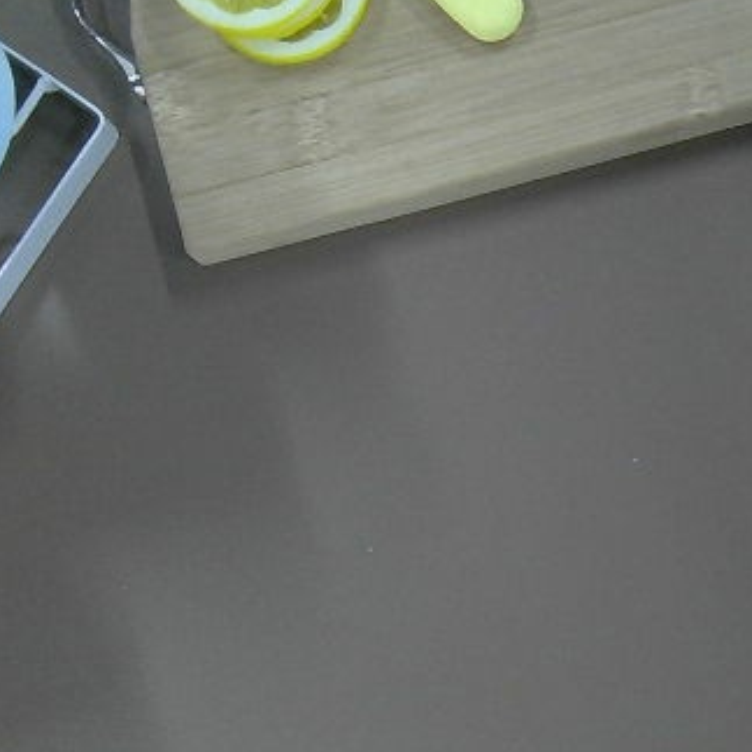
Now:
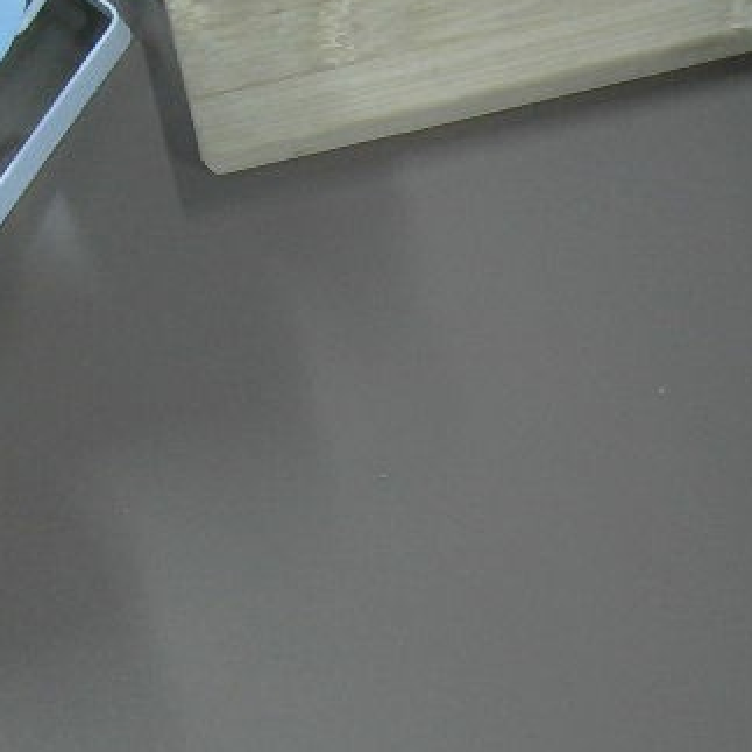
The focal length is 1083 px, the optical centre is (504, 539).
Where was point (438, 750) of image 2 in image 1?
out of view
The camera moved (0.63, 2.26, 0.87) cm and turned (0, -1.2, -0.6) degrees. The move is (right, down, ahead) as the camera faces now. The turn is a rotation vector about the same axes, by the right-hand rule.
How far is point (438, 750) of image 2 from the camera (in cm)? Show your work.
Match in image 1: out of view, so can't triangulate
Estimated depth ~ 38.5 cm
